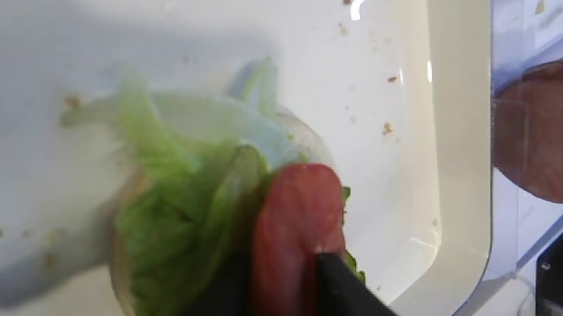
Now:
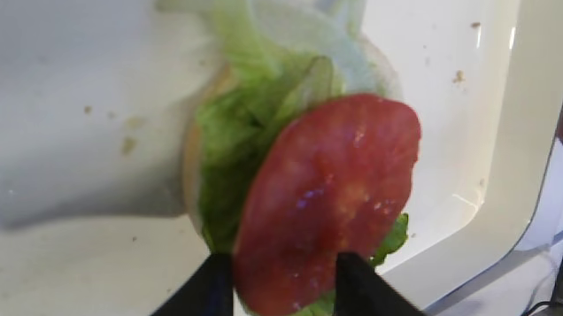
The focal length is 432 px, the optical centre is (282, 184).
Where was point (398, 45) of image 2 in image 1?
[321, 112]
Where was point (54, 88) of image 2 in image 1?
out of view
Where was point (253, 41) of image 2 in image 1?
[163, 139]
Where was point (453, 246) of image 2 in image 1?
[421, 291]
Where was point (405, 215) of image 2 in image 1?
[362, 273]
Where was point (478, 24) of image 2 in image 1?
[395, 78]
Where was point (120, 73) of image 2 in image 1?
[30, 190]
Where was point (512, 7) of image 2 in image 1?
[423, 59]
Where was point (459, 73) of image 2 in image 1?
[387, 125]
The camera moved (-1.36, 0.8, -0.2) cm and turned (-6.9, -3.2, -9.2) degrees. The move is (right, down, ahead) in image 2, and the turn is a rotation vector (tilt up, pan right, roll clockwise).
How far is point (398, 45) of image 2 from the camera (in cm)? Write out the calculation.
In image 1: (321, 112)
Lens distortion: small
Corrected for the turn = (321, 112) rotated by (6.9, 3.2, 9.2) degrees = (362, 66)
Disparity in x = 362 - 398 = -36 px
Pixels from centre = 362 - 282 = 80 px
Depth = (focal length * move right - pixels from centre * move ahead) / disparity = (432 * (-1.36) - 80 * (-0.2)) / (-36) = (-587.52 - (-16)) / (-36) = -571.52 / (-36) = 15.9 cm
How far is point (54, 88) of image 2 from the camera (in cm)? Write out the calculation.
In image 1: out of view, so can't triangulate
Depth by eye ≈ 11.2 cm
